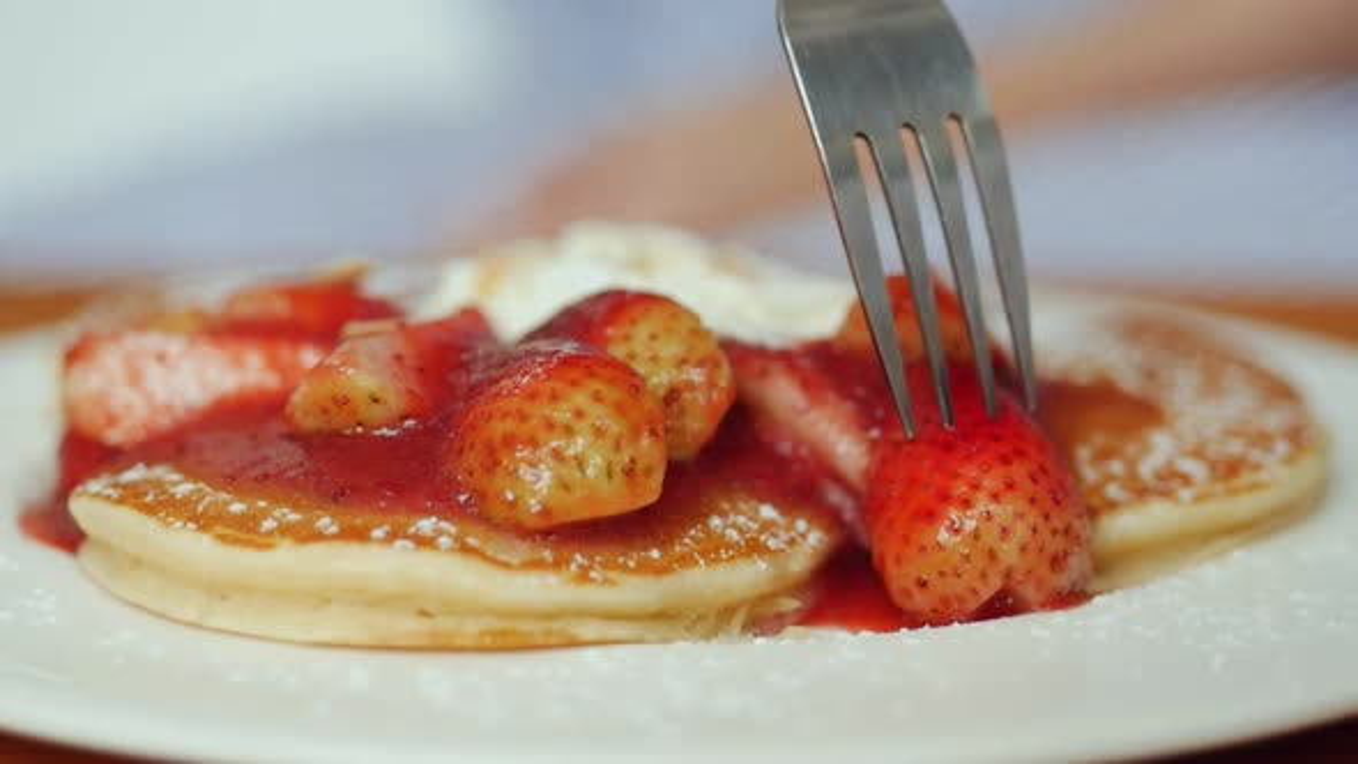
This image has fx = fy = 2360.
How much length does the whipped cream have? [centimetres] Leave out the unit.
6.0
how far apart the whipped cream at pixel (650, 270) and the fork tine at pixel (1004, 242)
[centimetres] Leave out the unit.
6.0
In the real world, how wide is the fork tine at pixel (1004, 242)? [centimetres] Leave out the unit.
0.4
